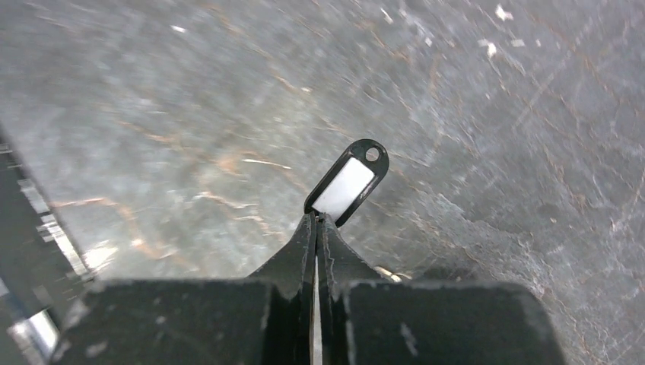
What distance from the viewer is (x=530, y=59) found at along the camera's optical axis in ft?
0.716

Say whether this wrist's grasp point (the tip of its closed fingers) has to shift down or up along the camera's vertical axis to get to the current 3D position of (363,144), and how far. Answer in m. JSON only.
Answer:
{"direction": "up", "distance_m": 0.034}

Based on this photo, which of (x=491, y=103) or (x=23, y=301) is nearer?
(x=491, y=103)

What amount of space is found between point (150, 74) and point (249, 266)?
159mm

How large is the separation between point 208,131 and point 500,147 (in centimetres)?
20.4

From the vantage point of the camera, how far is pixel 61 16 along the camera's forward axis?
0.246m

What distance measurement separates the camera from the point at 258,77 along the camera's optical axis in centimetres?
23.4

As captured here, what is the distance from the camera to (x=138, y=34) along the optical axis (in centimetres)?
24.1

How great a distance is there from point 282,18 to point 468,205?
0.603ft

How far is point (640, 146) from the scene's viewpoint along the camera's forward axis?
0.700ft

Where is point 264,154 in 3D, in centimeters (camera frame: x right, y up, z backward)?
(-4.0, 2.1, -23.5)

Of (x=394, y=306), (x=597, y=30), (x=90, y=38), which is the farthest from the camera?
(x=90, y=38)

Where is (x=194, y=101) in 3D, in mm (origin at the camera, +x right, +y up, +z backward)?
(-92, 60, -239)

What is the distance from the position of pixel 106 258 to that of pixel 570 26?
0.366 meters

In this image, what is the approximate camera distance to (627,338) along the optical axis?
8.53 inches

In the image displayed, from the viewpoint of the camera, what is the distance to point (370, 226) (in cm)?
22.9

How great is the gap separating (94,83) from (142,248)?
0.129 meters

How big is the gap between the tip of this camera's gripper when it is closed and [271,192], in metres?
0.092

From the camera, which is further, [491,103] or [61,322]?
[61,322]

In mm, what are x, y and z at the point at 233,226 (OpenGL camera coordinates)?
(-63, -31, -238)

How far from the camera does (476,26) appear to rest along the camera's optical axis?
22.1 centimetres

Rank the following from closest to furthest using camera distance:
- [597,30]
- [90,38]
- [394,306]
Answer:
[394,306], [597,30], [90,38]

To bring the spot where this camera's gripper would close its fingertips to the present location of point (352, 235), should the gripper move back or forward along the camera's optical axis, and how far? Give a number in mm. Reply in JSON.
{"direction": "forward", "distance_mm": 81}

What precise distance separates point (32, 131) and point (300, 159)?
8.24 inches

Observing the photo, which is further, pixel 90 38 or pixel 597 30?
pixel 90 38

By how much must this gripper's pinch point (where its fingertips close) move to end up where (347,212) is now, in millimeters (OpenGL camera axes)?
(14, 4, -1)

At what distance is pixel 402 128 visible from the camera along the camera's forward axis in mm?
226
